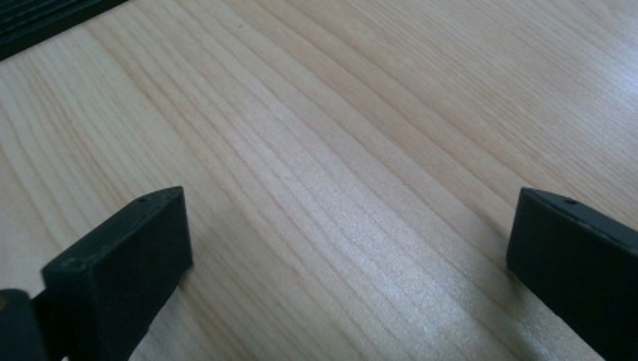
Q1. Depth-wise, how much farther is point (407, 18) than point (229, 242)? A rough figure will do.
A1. 4 cm

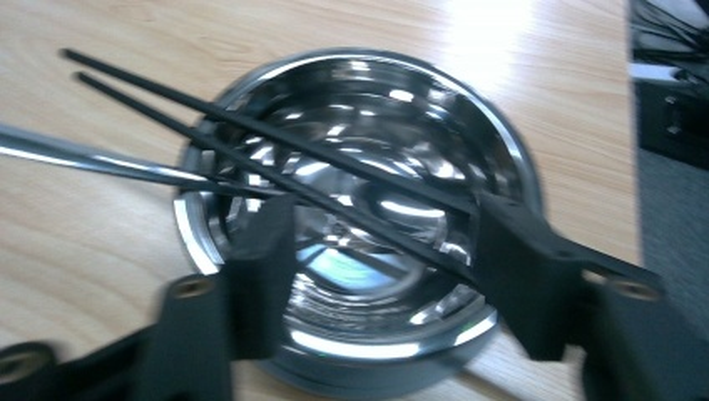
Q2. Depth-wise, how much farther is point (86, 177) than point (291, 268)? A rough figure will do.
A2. 9 cm

